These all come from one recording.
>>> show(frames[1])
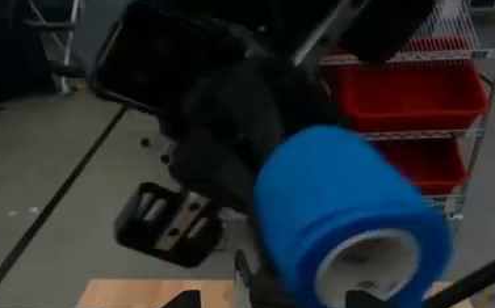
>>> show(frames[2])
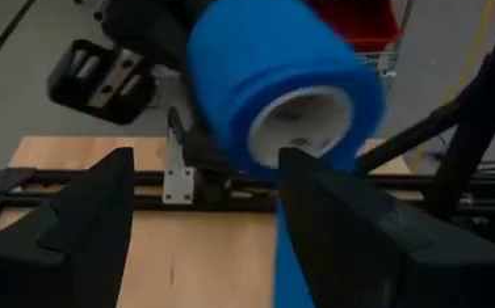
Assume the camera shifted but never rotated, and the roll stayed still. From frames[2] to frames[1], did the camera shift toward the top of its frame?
yes
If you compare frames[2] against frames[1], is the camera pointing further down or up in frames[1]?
up
